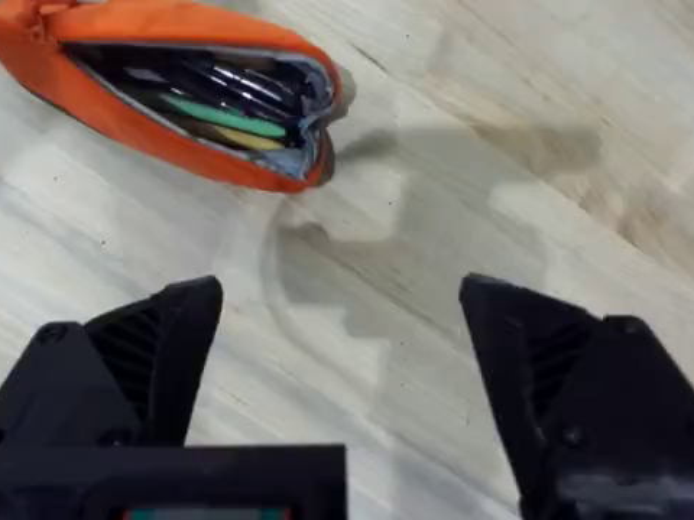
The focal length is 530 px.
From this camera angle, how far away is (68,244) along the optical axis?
0.404 metres

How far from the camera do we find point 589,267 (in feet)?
1.286

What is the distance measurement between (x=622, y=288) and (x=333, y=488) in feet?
1.205

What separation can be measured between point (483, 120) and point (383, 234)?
0.352 feet

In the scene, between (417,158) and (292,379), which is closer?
(417,158)

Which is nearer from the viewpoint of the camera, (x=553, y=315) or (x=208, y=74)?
(x=553, y=315)

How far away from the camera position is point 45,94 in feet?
1.126

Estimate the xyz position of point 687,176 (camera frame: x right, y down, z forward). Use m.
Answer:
(0.240, -0.059, 0.376)

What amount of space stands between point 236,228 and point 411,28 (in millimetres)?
190

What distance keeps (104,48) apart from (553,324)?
27.8cm

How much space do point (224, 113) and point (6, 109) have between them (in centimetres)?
17.9

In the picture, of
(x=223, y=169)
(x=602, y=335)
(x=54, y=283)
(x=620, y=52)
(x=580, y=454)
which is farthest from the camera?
(x=54, y=283)

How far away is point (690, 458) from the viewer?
10.3 centimetres

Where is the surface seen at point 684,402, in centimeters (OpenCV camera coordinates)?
(7.3, 3.1, 11.5)

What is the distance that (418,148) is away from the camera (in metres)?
0.379

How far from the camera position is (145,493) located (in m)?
0.091

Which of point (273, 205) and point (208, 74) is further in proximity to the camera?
point (273, 205)

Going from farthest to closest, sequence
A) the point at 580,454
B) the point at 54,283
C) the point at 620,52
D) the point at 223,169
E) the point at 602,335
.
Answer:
the point at 54,283 > the point at 620,52 > the point at 223,169 > the point at 602,335 > the point at 580,454

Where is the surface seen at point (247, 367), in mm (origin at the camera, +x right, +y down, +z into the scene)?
(-79, 85, 419)

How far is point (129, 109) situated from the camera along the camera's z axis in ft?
0.976

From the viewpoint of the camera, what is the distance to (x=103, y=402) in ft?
0.393

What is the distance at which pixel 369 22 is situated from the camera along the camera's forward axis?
0.364 meters

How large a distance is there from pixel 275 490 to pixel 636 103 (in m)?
0.380
